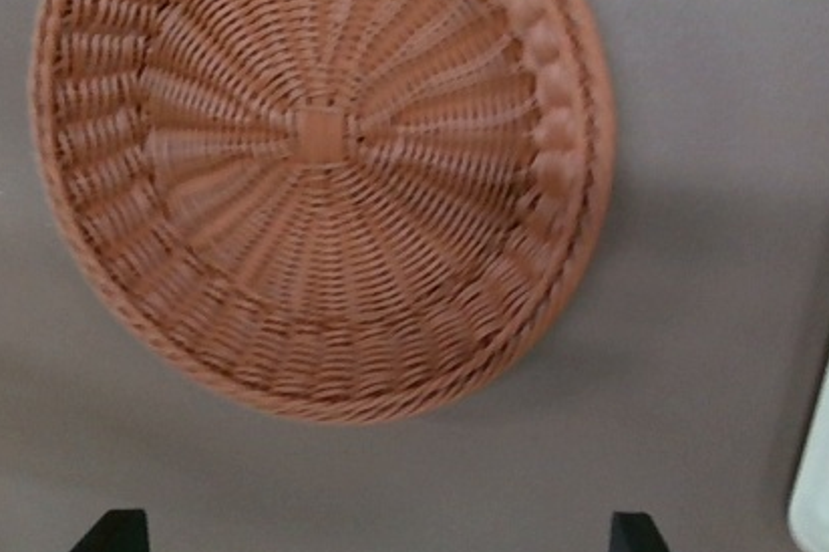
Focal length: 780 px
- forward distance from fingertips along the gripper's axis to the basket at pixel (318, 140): 27 centimeters.
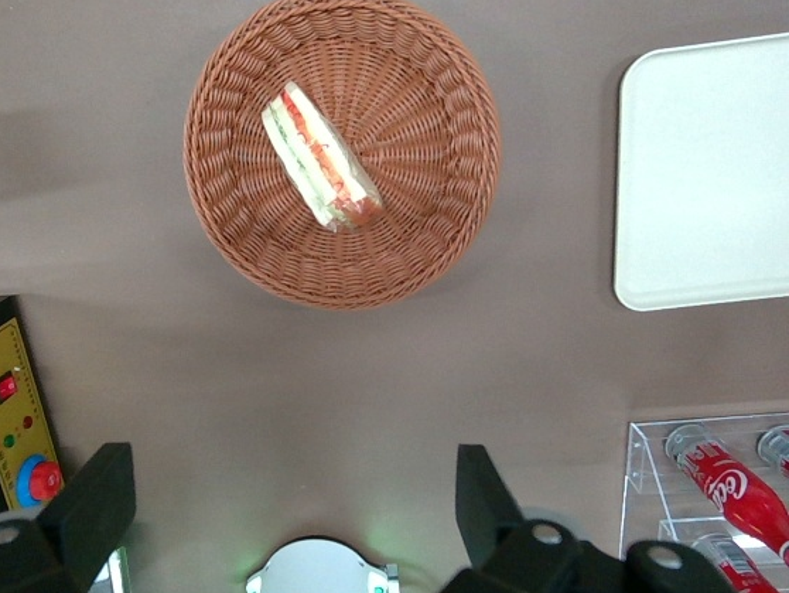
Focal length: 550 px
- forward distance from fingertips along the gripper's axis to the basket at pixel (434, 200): 41 centimeters.
